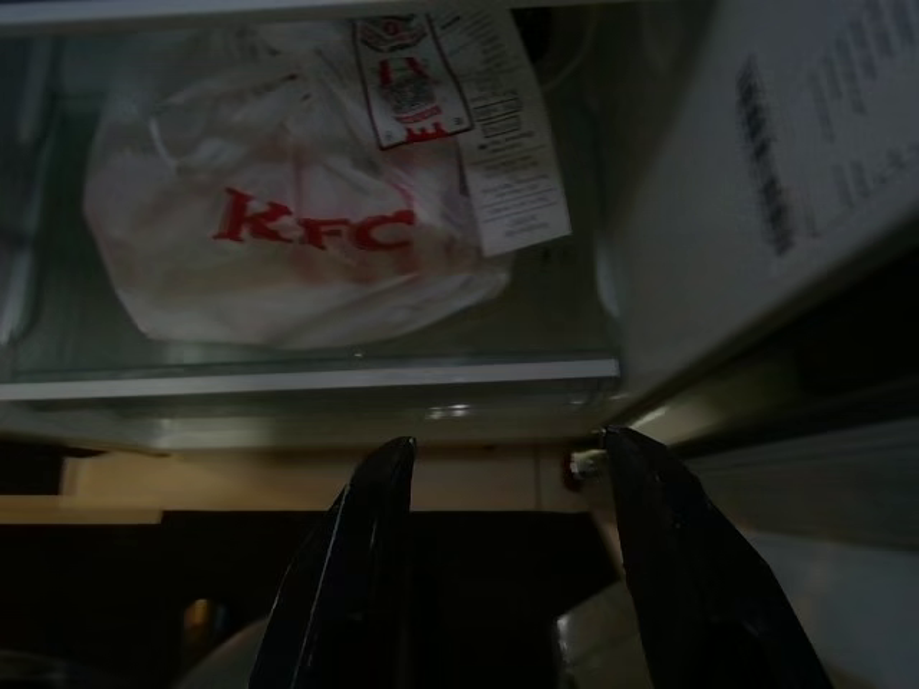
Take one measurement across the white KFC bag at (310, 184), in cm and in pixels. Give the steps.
Physical size ≈ 19.7 cm
Endpoints: (84, 203), (461, 172)
Size in pixels = √((461 - 84)² + (203 - 172)²) = 378 px
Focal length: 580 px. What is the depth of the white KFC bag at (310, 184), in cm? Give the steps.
Depth = focal length × physical size / size in pixels = 580 × 19.7 / 378 = 30.2 cm
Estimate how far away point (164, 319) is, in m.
0.35
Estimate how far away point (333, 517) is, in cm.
8.5
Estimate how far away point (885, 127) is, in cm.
12.7
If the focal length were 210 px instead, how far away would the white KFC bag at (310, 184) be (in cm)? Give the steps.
Depth = focal length × physical size / size in pixels = 210 × 19.7 / 378 = 10.9 cm
